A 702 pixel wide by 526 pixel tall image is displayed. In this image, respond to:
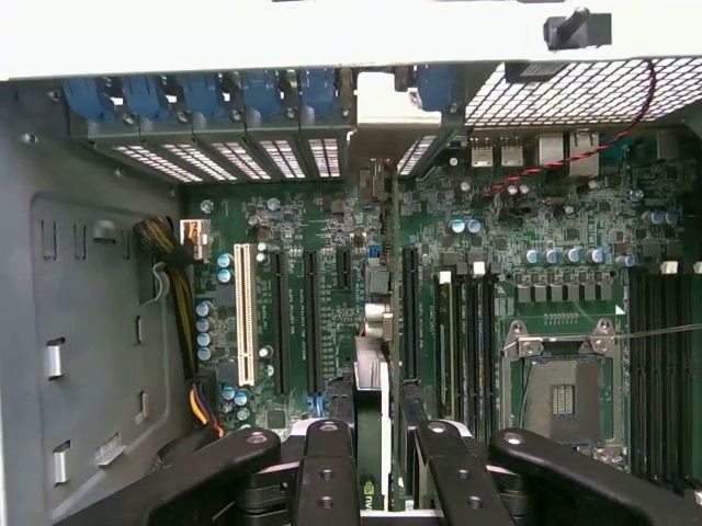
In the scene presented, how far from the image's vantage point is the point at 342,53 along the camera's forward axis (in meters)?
0.121

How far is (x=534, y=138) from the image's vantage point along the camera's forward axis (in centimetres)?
24.9

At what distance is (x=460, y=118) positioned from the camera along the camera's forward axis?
0.536 feet

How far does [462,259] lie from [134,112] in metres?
0.197

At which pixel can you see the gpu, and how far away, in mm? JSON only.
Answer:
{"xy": [372, 406], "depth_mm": 135}

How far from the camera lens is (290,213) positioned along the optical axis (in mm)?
271

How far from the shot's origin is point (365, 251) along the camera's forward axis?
273 millimetres

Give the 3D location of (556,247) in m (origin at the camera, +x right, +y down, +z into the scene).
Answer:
(0.131, -0.013, 0.273)

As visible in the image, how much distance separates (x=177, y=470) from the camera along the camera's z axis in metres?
0.087

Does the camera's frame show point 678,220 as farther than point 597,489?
Yes

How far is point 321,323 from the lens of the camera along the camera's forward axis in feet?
0.896

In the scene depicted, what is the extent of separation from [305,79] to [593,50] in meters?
0.089

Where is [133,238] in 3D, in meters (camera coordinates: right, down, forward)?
(-0.108, -0.015, 0.214)

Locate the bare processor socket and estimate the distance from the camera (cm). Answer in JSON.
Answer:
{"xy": [558, 382], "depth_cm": 27.2}

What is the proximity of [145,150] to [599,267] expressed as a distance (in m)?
0.267

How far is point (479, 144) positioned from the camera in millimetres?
254

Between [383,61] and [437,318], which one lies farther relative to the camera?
[437,318]

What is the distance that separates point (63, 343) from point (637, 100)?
0.264 metres

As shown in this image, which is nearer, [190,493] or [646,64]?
[190,493]
